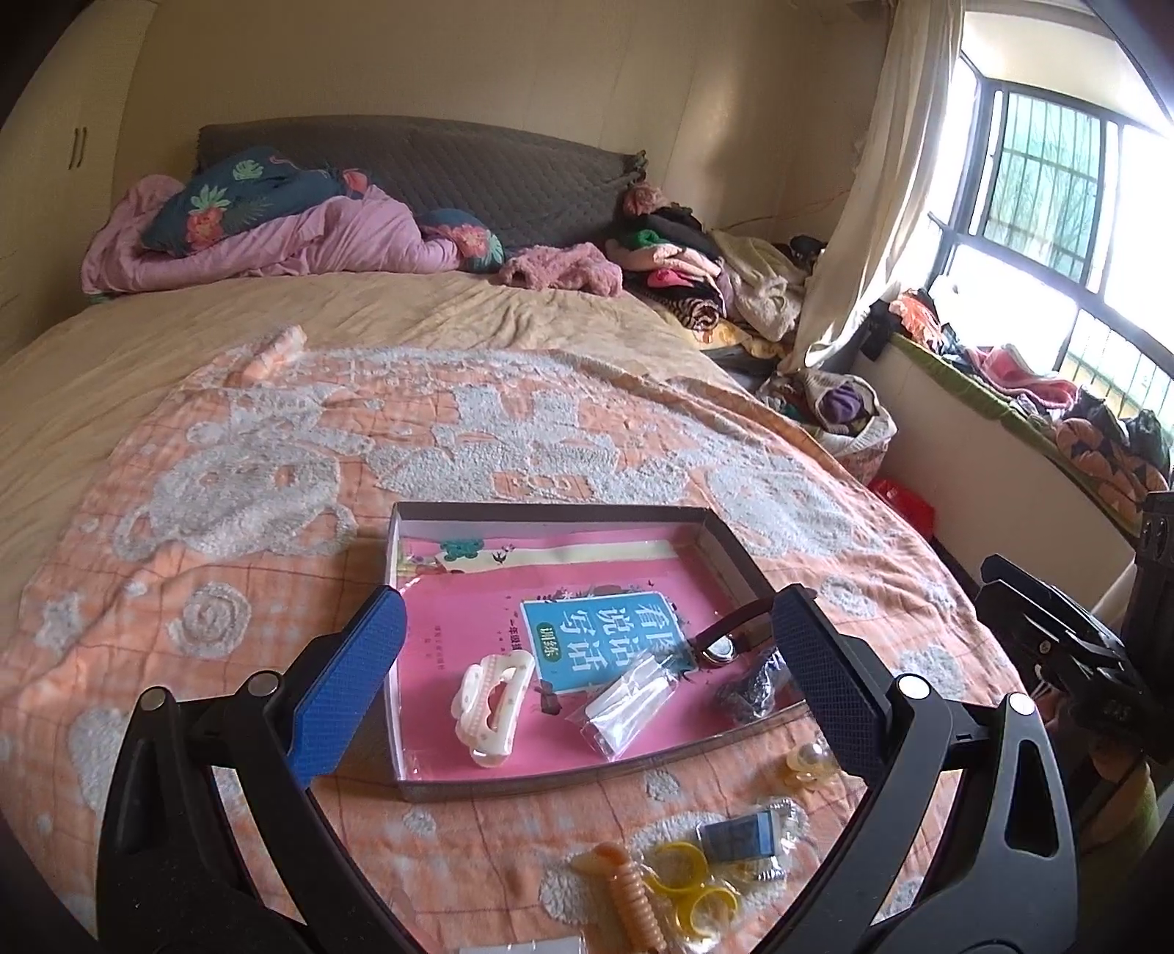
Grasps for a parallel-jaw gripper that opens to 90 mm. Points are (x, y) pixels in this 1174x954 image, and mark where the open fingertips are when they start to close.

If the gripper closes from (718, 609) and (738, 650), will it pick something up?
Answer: Yes

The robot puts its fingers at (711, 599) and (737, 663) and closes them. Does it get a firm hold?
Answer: Yes

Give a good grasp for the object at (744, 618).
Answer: [[720, 611], [736, 649]]

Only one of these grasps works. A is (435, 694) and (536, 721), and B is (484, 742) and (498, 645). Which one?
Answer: A

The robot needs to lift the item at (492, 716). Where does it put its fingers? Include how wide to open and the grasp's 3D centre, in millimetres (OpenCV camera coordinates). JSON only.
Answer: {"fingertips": [[439, 693], [534, 722]], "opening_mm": 61, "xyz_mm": [-60, 146, 242]}

